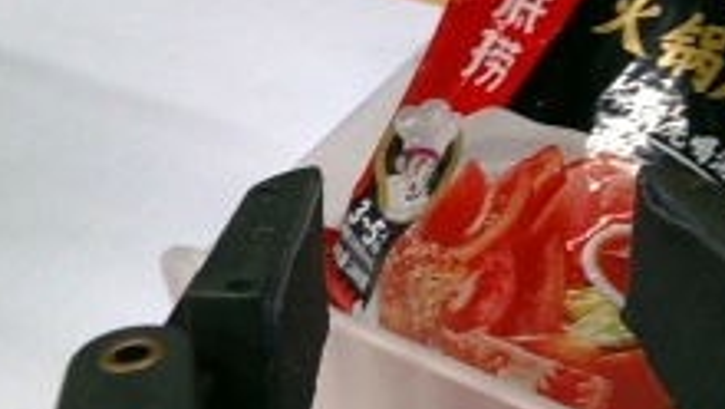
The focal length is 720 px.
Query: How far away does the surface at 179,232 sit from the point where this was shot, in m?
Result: 0.287 metres
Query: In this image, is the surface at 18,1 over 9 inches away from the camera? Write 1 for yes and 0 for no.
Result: 1
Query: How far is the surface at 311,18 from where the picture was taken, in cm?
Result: 42.4 centimetres
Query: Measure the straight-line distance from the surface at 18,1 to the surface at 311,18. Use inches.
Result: 6.7 inches
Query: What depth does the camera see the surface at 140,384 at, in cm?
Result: 6.4 centimetres
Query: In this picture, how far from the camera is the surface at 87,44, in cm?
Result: 39.3 centimetres
